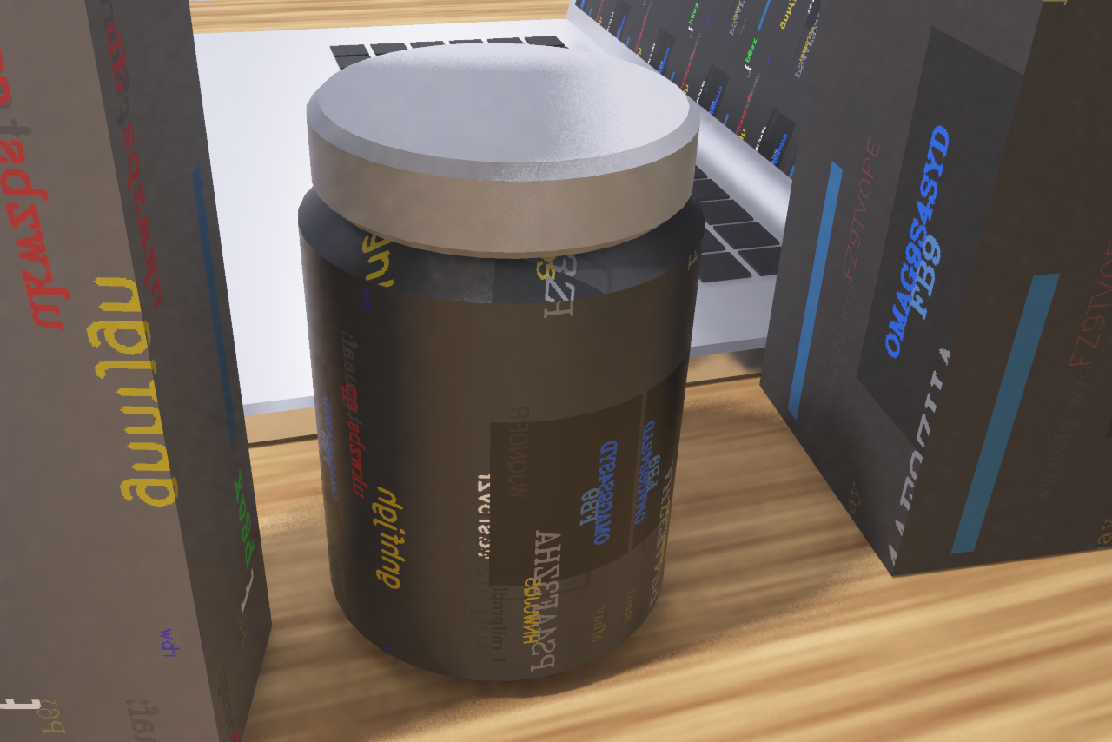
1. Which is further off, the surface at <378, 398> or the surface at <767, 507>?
The surface at <767, 507>.
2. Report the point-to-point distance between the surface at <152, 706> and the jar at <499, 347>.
About 3.2 inches.
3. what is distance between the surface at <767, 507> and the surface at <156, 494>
About 5.9 inches.
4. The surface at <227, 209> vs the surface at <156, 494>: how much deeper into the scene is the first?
About 8.2 inches.
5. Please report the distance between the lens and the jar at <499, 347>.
About 6.5 inches.
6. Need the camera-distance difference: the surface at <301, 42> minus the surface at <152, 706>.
About 13.8 inches.
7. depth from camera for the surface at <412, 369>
About 6.7 inches.
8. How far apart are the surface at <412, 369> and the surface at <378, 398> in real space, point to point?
About 0.4 inches.
